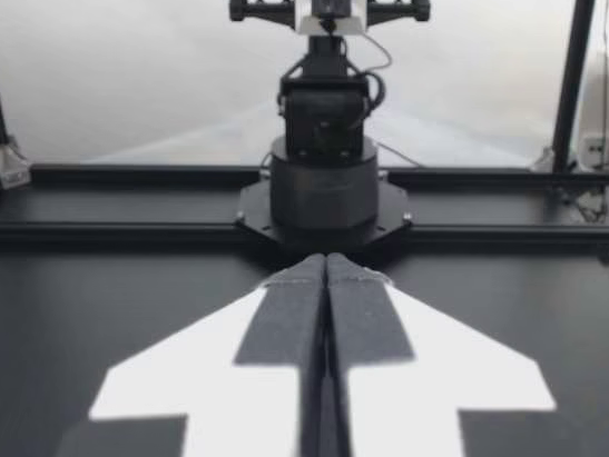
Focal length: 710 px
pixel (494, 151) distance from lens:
1.05 meters.
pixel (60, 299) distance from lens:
0.71 meters.
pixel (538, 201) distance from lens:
0.89 meters.
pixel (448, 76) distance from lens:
1.00 meters.
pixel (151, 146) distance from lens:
1.06 meters.
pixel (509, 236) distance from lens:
0.79 meters.
